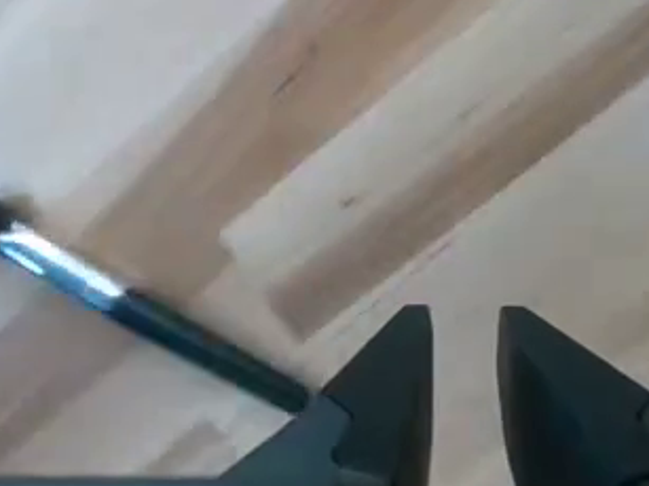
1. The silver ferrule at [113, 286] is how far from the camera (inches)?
about 9.2 inches
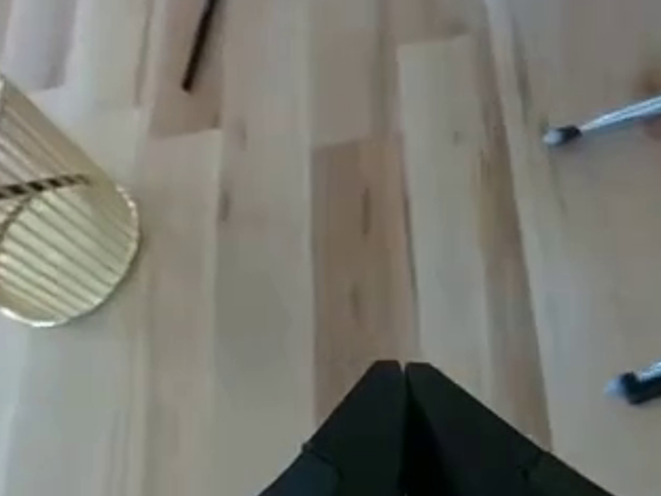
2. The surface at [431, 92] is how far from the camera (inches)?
about 12.4 inches
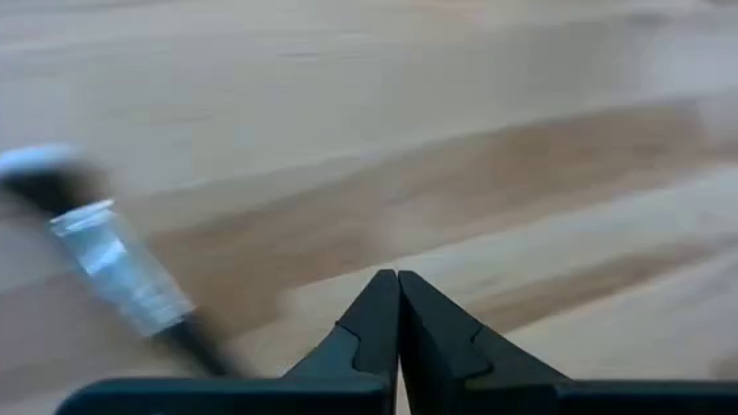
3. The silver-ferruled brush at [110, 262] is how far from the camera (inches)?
about 5.5 inches
